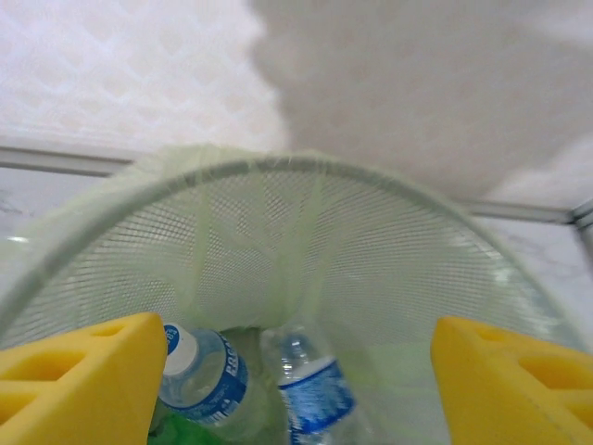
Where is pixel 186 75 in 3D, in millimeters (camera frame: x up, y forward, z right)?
(152, 378, -114)

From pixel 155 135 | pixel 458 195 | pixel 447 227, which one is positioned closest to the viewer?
pixel 447 227

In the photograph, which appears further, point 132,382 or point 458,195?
point 458,195

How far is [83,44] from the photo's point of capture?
13.51 inches

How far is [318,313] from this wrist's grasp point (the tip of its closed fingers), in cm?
24.4

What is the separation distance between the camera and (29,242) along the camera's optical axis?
0.429 feet

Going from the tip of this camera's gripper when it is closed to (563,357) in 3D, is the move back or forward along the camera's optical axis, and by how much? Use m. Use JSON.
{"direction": "back", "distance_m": 0.026}

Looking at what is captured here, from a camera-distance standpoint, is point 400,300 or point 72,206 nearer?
point 72,206

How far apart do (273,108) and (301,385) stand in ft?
0.968

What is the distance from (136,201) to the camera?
0.156 metres

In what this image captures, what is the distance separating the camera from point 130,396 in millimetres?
78

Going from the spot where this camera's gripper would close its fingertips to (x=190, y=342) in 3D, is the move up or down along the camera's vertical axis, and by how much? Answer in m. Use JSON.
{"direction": "down", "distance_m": 0.060}

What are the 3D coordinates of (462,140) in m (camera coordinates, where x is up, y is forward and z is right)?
(0.107, 0.478, 0.222)

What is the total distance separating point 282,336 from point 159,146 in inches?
11.48

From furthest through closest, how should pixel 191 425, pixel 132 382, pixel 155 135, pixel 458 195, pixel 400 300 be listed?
1. pixel 458 195
2. pixel 155 135
3. pixel 191 425
4. pixel 400 300
5. pixel 132 382

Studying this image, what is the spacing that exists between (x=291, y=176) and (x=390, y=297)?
122 millimetres

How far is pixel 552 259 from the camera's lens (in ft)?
1.894

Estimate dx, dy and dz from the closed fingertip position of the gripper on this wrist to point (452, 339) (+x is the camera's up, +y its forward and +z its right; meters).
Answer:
(0.002, -0.012, 0.036)

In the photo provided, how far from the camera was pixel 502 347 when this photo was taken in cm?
7.4

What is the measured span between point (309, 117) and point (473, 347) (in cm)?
39.2

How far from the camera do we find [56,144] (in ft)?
1.526

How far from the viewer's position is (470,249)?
193mm

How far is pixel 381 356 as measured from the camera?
0.983ft

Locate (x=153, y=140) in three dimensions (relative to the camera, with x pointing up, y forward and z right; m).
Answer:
(0.104, 0.465, -0.183)

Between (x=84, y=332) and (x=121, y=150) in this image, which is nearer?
(x=84, y=332)

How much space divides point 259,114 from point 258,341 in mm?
261

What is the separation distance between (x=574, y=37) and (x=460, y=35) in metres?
0.114
